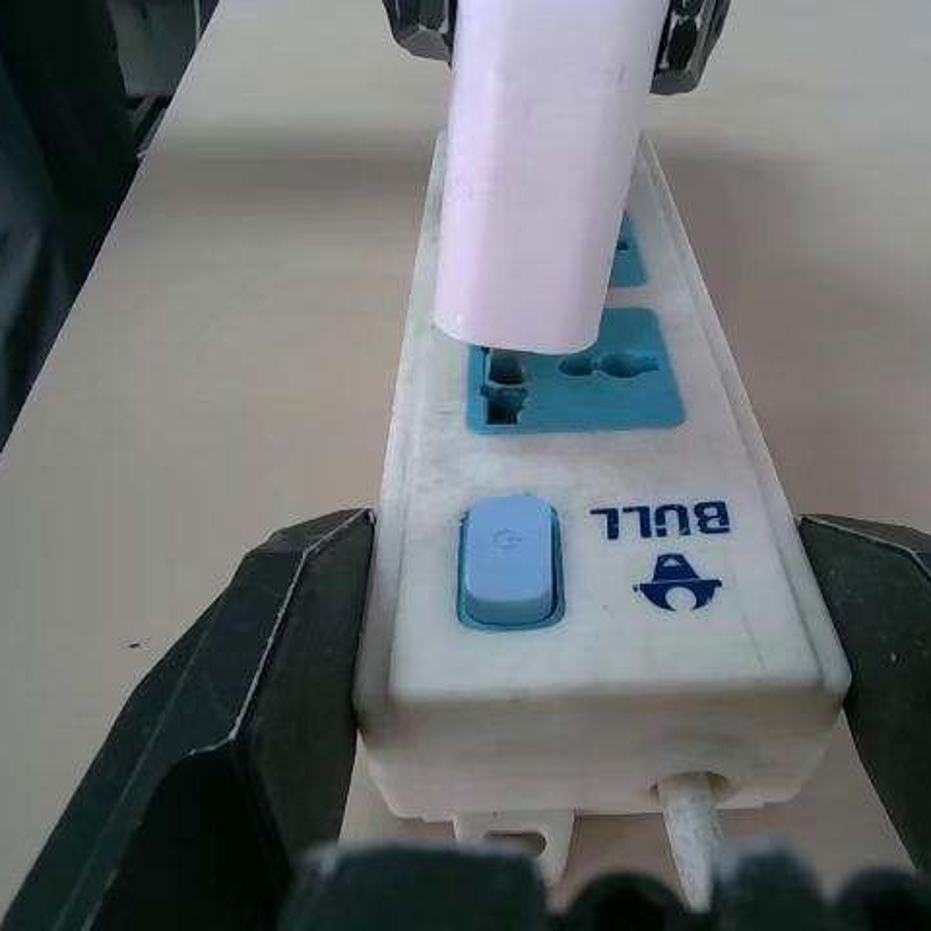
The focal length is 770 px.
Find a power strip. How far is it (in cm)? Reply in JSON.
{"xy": [600, 625], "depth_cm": 8.6}
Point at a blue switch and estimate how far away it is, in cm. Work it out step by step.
Position in the image: (509, 544)
Opposite edges: (460, 563), (557, 563)
Size in the image = 557 - 460 = 97 px
True size ≈ 1.1 cm
Depth = focal length × true size / size in the image = 770 × 1.1 / 97 = 8.7 cm
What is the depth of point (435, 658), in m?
0.083
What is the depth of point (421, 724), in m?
0.081
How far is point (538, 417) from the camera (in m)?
0.110
